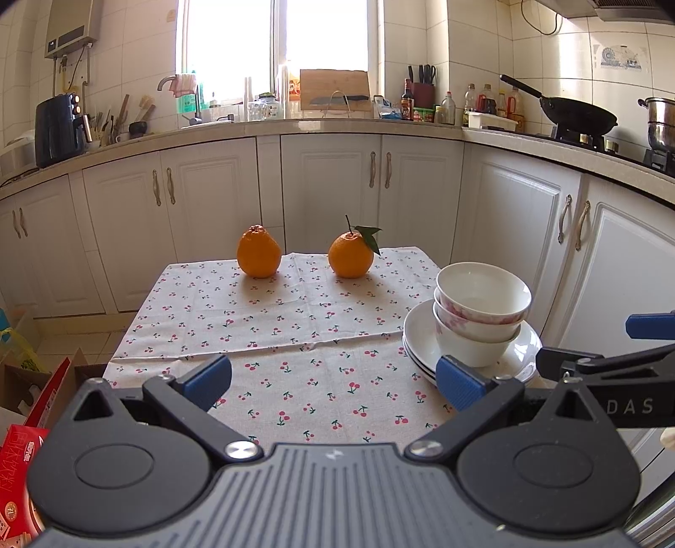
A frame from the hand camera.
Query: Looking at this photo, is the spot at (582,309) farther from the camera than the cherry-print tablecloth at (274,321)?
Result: Yep
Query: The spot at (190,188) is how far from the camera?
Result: Around 1.072m.
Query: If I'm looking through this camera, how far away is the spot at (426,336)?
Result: Somewhere near 0.388m.
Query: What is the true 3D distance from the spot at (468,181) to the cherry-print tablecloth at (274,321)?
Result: Around 1.110m.
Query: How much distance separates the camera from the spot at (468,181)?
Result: Maybe 1.203m.
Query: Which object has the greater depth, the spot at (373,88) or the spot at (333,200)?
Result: The spot at (373,88), I'd say.
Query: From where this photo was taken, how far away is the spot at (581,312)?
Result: That's 0.691m.
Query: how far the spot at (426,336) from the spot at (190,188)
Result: The distance is about 1.049m.
